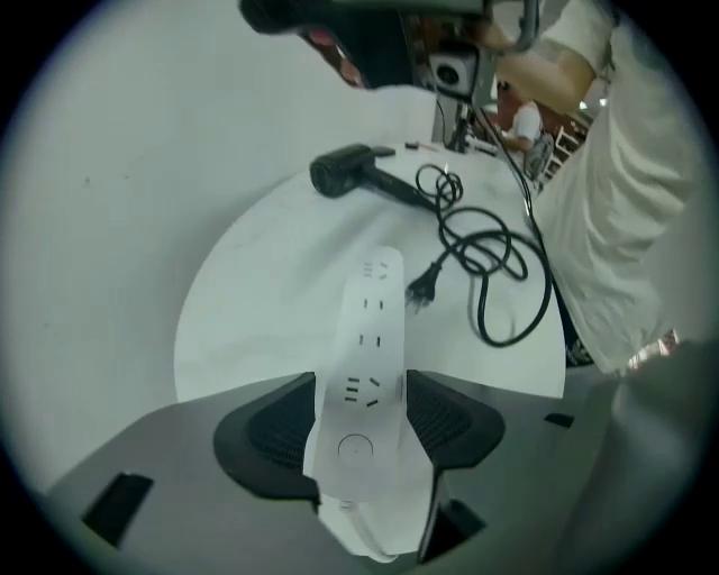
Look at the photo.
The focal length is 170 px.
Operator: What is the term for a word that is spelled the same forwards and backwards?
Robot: Such a word is called a palindrome.
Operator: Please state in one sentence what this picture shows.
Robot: The picture shows a gripper at a white power strip on a round white table, with a black hair dryer and its cord lying nearby.
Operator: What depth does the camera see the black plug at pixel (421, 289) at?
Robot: around 161 mm
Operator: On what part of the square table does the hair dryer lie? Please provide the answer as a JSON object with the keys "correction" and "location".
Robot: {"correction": "The table has a rounded edge and is not square.", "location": "The hair dryer lies toward the far side of the table, near the wall."}
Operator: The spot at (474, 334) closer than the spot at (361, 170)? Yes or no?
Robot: yes
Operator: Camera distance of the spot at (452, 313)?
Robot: around 154 mm
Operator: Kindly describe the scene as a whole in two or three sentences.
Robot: A fisheye view looks over a round white table beside a pale wall, where a white power strip sits between the jaws of a gripper. A dark hair dryer and its loosely coiled black cord lie on the table. Another dark device is visible at the top, and people can be seen toward the right side.
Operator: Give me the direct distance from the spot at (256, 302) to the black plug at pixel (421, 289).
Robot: around 175 mm
